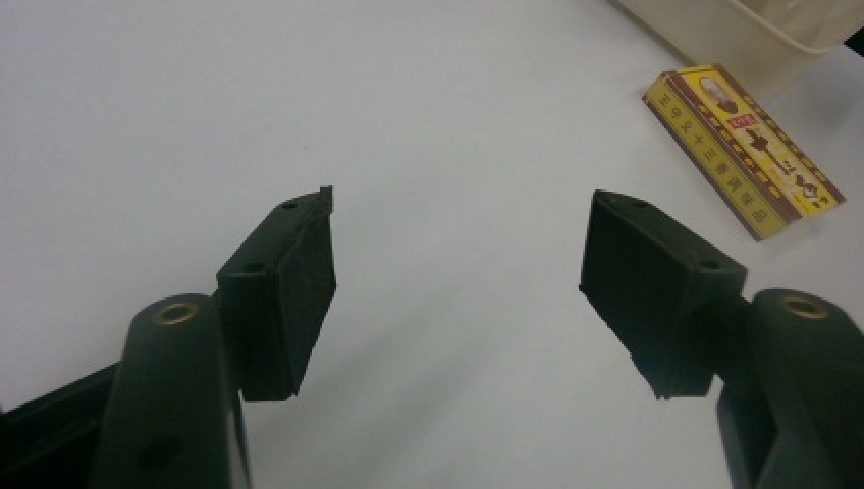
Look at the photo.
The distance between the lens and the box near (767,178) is 25.4 cm.
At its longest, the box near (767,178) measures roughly 11.5 cm.
